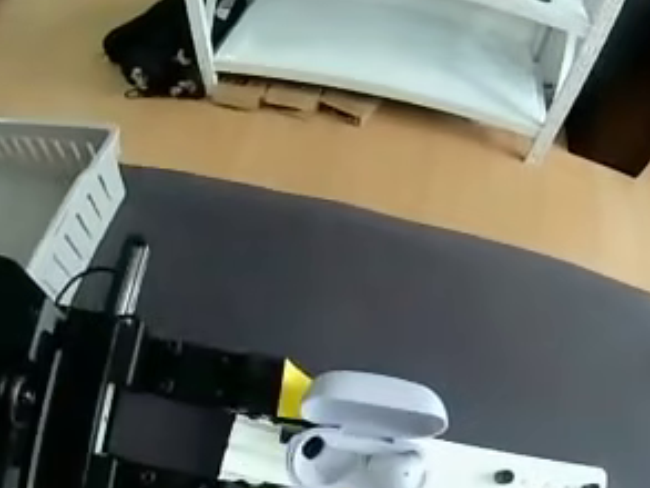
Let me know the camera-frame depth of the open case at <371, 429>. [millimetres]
Close to 146 millimetres.
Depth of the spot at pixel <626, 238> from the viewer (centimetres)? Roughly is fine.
The depth is 137 centimetres.
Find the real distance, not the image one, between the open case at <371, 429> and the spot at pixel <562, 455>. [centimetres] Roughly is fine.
Looks like 26 centimetres.
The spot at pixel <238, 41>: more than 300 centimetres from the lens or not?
no
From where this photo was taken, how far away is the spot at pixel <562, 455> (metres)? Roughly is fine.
Somewhere near 0.31 metres.
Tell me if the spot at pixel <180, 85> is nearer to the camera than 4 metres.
yes
